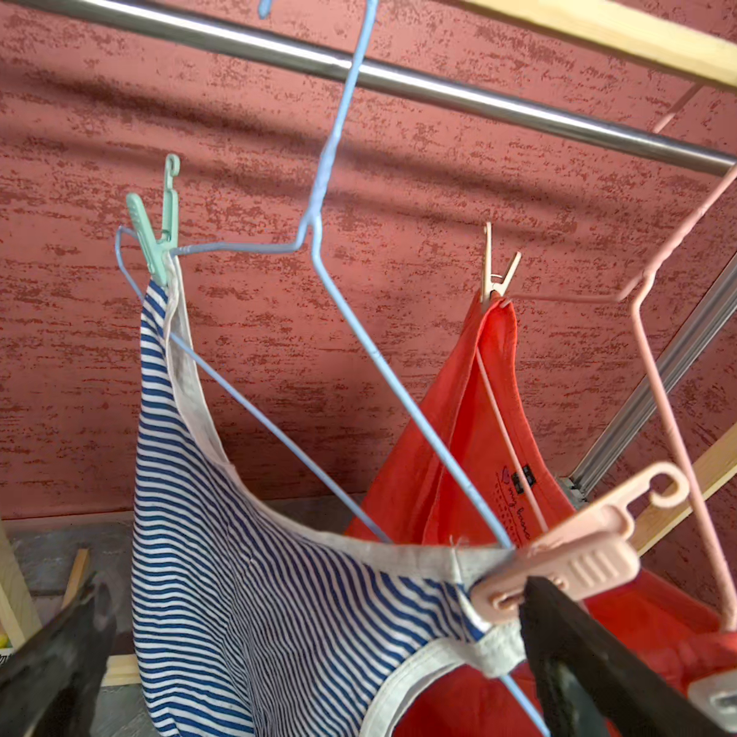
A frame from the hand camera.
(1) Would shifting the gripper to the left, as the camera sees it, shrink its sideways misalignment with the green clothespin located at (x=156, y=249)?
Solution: Yes.
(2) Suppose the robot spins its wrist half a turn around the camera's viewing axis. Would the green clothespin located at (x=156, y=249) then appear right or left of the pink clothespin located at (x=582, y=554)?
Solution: Right.
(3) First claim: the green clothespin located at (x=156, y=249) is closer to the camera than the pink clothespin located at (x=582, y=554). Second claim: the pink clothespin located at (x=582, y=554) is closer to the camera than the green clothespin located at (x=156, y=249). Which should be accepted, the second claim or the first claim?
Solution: The second claim.
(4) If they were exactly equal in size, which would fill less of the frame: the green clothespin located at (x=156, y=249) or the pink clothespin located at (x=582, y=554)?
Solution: The green clothespin.
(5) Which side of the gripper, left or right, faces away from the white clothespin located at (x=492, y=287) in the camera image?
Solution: Left.
